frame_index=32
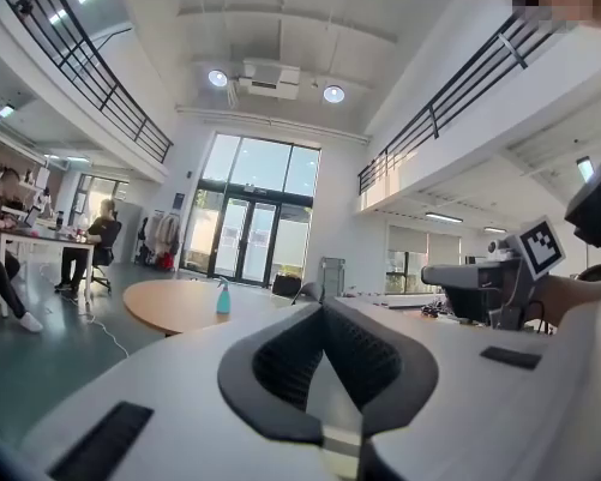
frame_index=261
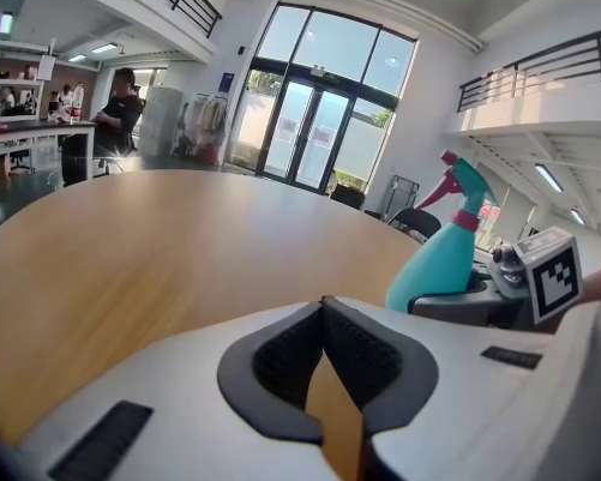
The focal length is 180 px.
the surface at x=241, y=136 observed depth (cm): 360
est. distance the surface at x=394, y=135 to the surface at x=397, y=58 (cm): 175
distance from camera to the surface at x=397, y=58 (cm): 227
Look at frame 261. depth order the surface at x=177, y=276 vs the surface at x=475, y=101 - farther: surface at x=475, y=101
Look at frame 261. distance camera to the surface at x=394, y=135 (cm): 284
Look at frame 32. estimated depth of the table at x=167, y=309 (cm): 79
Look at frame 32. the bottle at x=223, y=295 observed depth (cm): 100
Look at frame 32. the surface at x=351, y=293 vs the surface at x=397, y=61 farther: surface at x=351, y=293
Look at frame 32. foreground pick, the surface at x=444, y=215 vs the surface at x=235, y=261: surface at x=444, y=215
